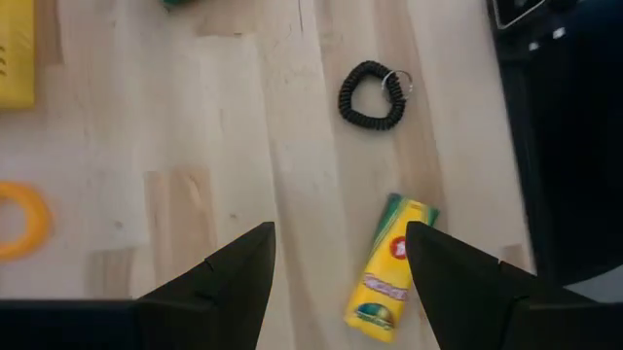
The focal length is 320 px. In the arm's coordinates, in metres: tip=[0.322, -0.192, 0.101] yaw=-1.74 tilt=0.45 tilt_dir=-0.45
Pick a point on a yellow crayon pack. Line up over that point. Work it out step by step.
Yellow crayon pack: pixel (375, 306)
Where the gripper would land: (308, 217)
Error right in the image ≈ 0.042 m
Error up in the image ≈ -0.058 m
Image right, in the arm's axes = (cos(yaw), sin(yaw)) = (cos(-1.74), sin(-1.74)) = (-0.168, -0.986)
Image up, in the arm's axes = (-sin(yaw), cos(yaw)) = (0.986, -0.168)
Move = error right × image right + error up × image up = 0.042 × (-0.168, -0.986) + (-0.058) × (0.986, -0.168) = (-0.064, -0.032) m
Target = tip + move = (0.322, -0.192) + (-0.064, -0.032) = (0.258, -0.224) m
Distance to move = √((-0.064)² + (-0.032)²) = 0.072 m
Lined up already (within 0.02 m)? 0.072 ≥ 0.02, so no
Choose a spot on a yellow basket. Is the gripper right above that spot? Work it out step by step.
Yellow basket: pixel (24, 58)
Where the gripper would land: (308, 217)
Error right in the image ≈ -0.189 m
Error up in the image ≈ 0.107 m
Image right, in the arm's axes = (cos(yaw), sin(yaw)) = (cos(-1.74), sin(-1.74)) = (-0.168, -0.986)
Image up, in the arm's axes = (-sin(yaw), cos(yaw)) = (0.986, -0.168)
Move = error right × image right + error up × image up = -0.189 × (-0.168, -0.986) + 0.107 × (0.986, -0.168) = (0.137, 0.168) m
Target = tip + move = (0.322, -0.192) + (0.137, 0.168) = (0.459, -0.024) m
Distance to move = √(0.137² + 0.168²) = 0.217 m
Lined up (within 0.02 m)? 0.217 ≥ 0.02, so no
